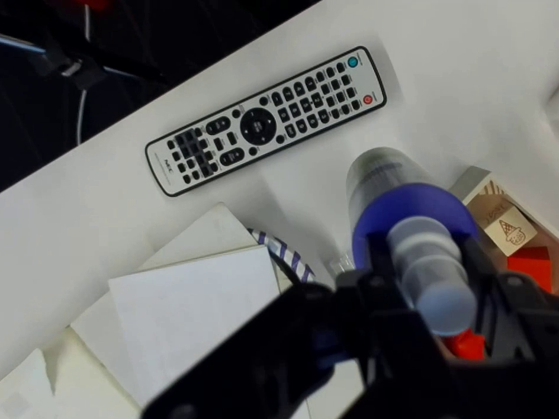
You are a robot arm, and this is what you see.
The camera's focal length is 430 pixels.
The width across the remote control works out to 5 centimeters.
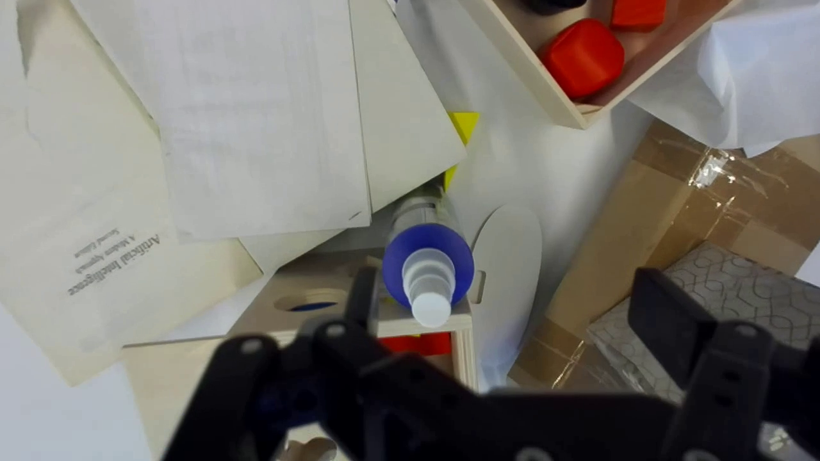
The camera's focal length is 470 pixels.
The width across the red block at (582, 56) works out to 5 centimeters.
